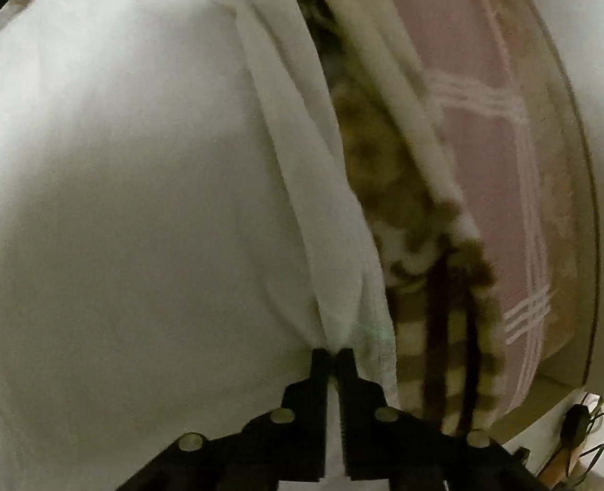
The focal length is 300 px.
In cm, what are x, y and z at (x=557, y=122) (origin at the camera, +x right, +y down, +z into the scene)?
(20.5, -11.2, 16.2)

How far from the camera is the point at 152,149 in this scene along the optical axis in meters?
0.104

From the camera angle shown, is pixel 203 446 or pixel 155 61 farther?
pixel 155 61

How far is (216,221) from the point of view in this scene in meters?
0.111

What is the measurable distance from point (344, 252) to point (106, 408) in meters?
0.131

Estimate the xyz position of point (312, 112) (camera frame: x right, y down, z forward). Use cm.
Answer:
(0.3, -5.4, 11.1)

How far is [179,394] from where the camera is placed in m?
0.109

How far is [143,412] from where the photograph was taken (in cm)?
10.6

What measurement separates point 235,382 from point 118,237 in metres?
0.077

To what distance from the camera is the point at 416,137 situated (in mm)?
112

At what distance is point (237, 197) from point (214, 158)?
1.8cm

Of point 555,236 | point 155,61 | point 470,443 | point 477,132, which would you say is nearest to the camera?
point 470,443

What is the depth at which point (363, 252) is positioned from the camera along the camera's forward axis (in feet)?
0.375

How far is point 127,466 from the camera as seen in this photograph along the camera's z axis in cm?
10.3

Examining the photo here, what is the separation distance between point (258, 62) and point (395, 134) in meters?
0.066

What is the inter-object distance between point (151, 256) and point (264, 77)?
8.4cm

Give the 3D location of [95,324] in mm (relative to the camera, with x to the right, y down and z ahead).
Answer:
(-89, 30, 101)

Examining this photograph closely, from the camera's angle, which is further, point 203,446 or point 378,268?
point 378,268

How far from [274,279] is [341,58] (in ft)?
0.340

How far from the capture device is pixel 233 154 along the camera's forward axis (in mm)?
112

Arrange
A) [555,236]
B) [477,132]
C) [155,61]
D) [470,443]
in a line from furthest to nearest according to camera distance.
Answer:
[555,236] > [477,132] > [155,61] > [470,443]

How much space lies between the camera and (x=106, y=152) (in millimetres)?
100

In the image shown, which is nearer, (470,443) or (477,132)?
(470,443)
